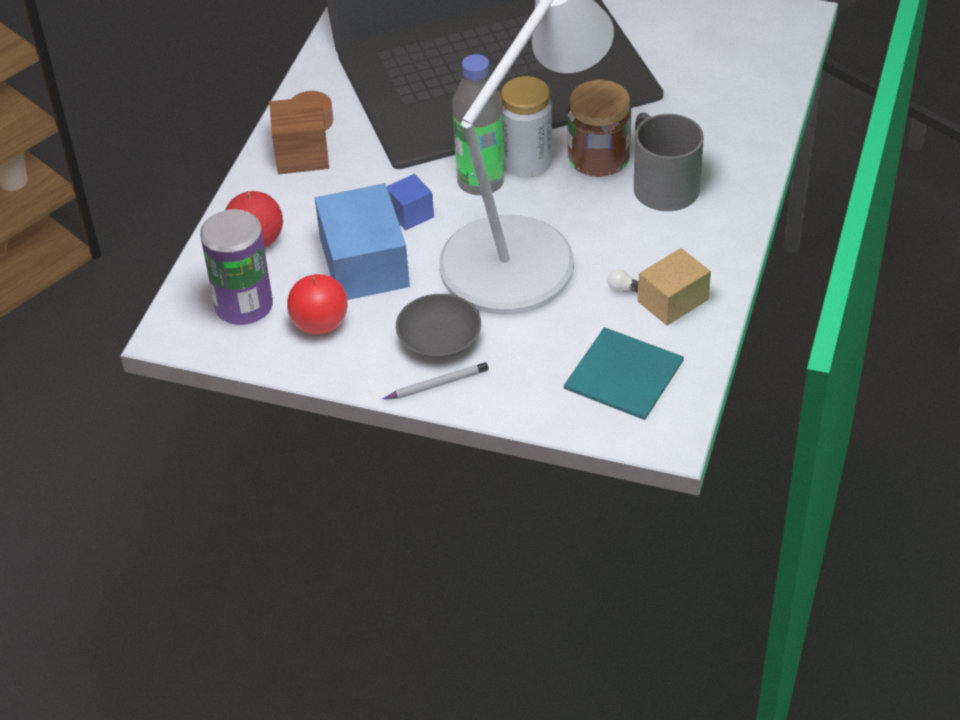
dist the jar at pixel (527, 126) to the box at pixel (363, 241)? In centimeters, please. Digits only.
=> 25
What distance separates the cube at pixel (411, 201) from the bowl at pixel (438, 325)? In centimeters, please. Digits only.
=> 17
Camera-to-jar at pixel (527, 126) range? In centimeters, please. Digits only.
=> 213
